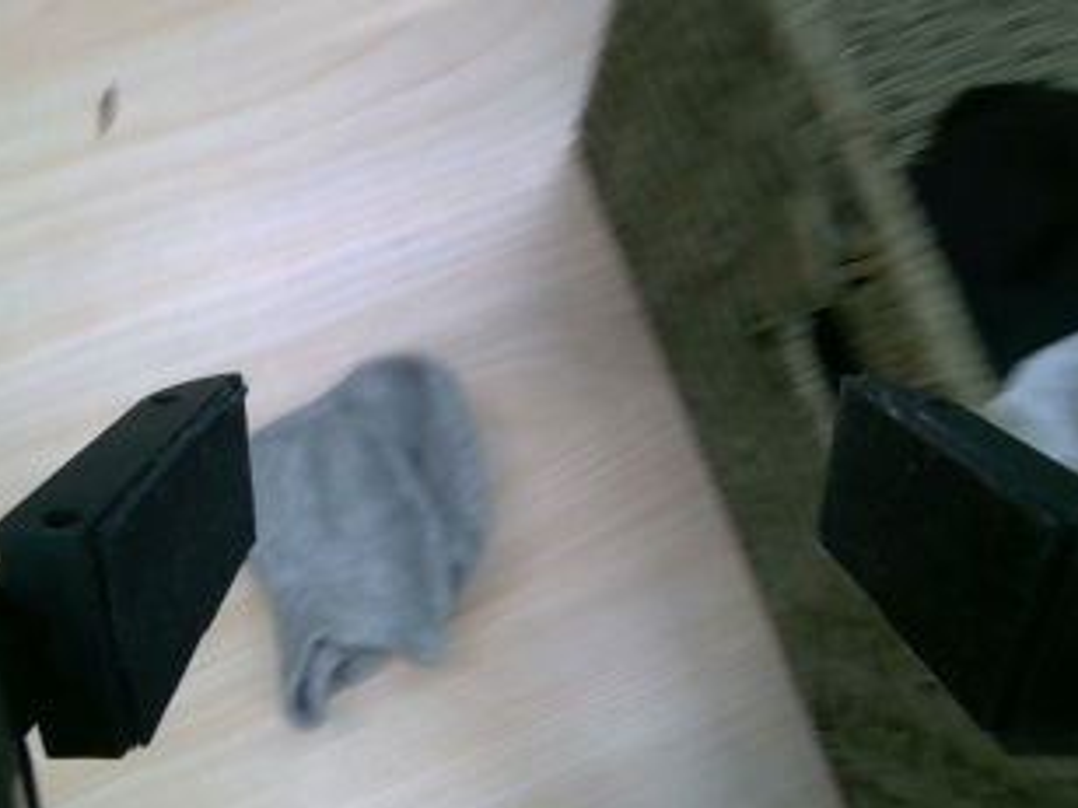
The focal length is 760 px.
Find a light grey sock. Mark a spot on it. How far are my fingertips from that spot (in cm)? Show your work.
Where the fingertips would meet: at (557, 433), depth ≈ 11.2 cm
Light grey sock: at (369, 473), depth ≈ 22.8 cm
Ahead = object depth − fingertip depth = 22.8 − 11.2 = 11.6 cm
Right of the fingertips ≈ -4.6 cm
Down from the fingertips ≈ 1.4 cm
Distance = √(ahead² + right² + down²) = √(11.6² + (-4.6)² + 1.4²) = 12.6 cm
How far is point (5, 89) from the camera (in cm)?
23.9
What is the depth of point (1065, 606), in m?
0.066
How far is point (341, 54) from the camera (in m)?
0.246
